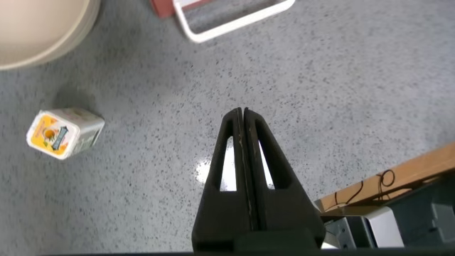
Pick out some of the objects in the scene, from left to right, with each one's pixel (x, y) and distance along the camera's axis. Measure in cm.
1. beige bowl: [33, 32]; 27.5 cm
2. yellow and white container: [61, 134]; 23.8 cm

